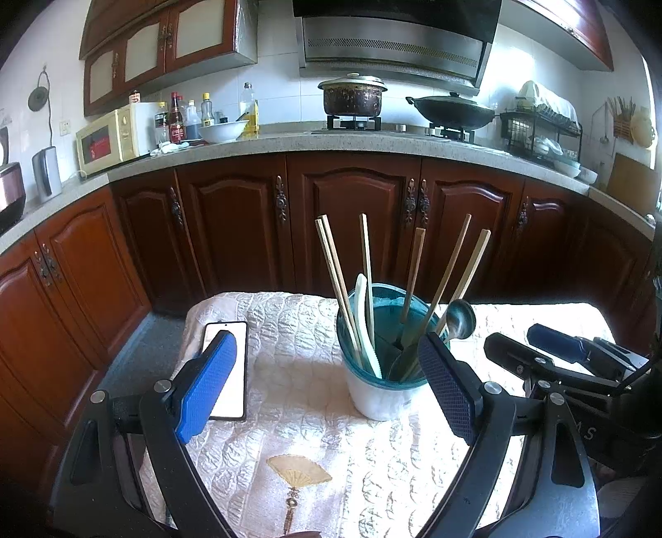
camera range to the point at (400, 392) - 215 millimetres.
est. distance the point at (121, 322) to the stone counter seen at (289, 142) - 1059 millimetres.
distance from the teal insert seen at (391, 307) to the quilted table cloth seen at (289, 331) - 161 millimetres.
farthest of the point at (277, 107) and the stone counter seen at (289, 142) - The point at (277, 107).
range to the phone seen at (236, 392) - 306 millimetres.
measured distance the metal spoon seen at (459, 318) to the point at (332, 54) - 1225 millimetres.
